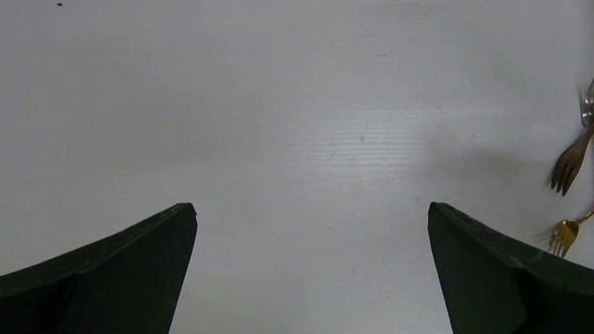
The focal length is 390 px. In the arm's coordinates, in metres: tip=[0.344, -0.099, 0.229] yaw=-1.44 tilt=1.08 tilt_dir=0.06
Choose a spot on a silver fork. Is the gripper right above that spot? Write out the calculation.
Silver fork: at (590, 103)
Spot straight below the gripper: (285, 229)
Error right in the picture ≈ 0.327 m
Error up in the picture ≈ 0.135 m
Picture right, in the arm's axes = (cos(yaw), sin(yaw)) = (cos(-1.44), sin(-1.44)) = (0.130, -0.991)
Picture up, in the arm's axes = (-sin(yaw), cos(yaw)) = (0.991, 0.130)
Move = error right × picture right + error up × picture up = 0.327 × (0.130, -0.991) + 0.135 × (0.991, 0.130) = (0.176, -0.307) m
Target = tip + move = (0.344, -0.099) + (0.176, -0.307) = (0.520, -0.406) m
Distance to move = √(0.176² + (-0.307)²) = 0.354 m
Lined up (within 0.02 m)? 0.354 ≥ 0.02, so no
